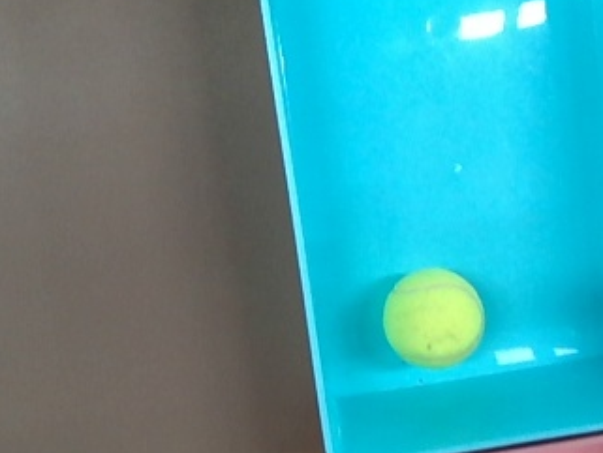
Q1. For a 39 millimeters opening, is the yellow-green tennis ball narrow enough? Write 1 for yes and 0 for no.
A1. 0

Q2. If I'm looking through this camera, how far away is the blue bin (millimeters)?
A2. ~501 millimeters

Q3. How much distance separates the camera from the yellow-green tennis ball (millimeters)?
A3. ~456 millimeters

